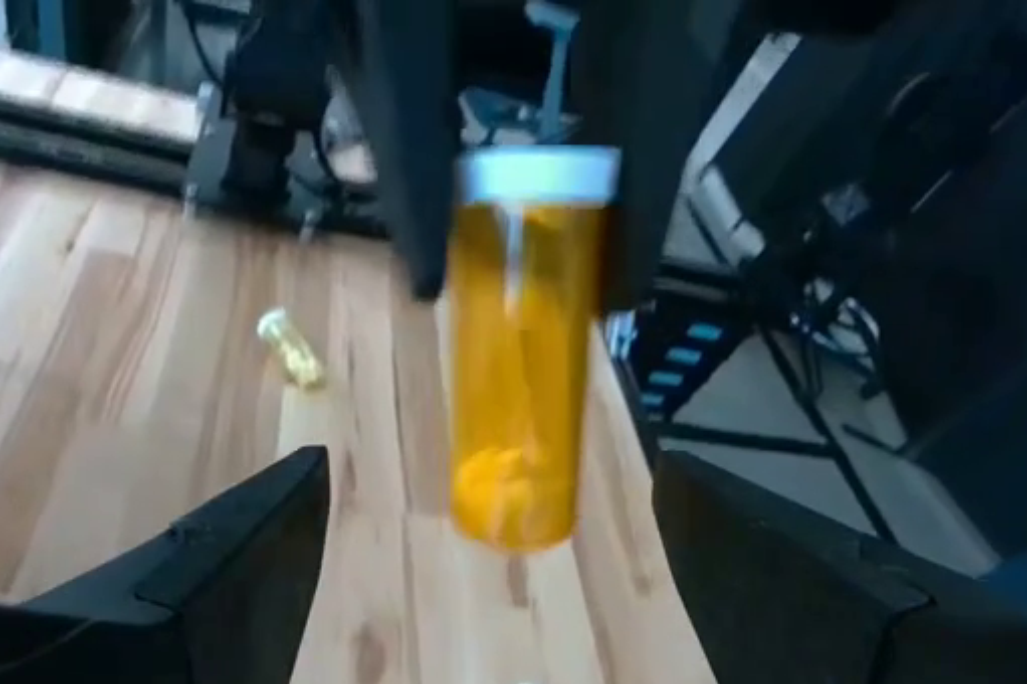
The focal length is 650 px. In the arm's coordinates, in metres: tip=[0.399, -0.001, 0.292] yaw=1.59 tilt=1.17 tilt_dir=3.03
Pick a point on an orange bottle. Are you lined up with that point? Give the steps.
Orange bottle: at (517, 345)
Going straight down, the gripper lands at: (506, 481)
Error right in the picture ~ -0.006 m
Error up in the picture ~ 0.009 m
Picture right, in the arm's axes = (cos(yaw), sin(yaw)) = (cos(1.59), sin(1.59)) = (-0.019, 1.000)
Picture up, in the arm's axes = (-sin(yaw), cos(yaw)) = (-1.000, -0.019)
Move = error right * picture right + error up * picture up = -0.006 * (-0.019, 1.000) + 0.009 * (-1.000, -0.019) = (-0.009, -0.006) m
Target = tip + move = (0.399, -0.001) + (-0.009, -0.006) = (0.390, -0.007) m
Distance to move = sqrt((-0.009)**2 + (-0.006)**2) = 0.011 m
Lined up (within 0.02 m)? 0.011 < 0.02, so yes
